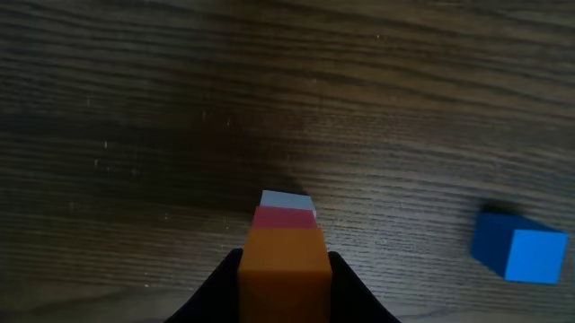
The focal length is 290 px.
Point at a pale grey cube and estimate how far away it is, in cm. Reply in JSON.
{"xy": [287, 199], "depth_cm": 14.6}
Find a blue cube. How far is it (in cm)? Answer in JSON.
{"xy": [520, 253], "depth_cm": 13.6}
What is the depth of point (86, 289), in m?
0.162
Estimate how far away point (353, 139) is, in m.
0.155
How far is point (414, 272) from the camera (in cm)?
16.4
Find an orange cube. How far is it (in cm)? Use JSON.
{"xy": [280, 260], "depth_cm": 8.0}
